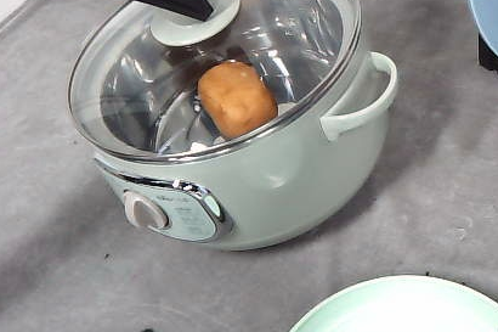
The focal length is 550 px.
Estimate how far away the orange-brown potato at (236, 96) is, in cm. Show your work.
Actual size ≈ 5.2 cm
Endpoints: (210, 115), (260, 80)
Size in the image = √((260 − 210)² + (115 − 80)²) = 61 px
Depth = focal length × actual size ÷ size in the image = 550 × 5.2 ÷ 61 = 46.9 cm
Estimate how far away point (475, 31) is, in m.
0.575
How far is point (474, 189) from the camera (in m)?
0.463
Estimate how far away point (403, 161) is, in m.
0.498
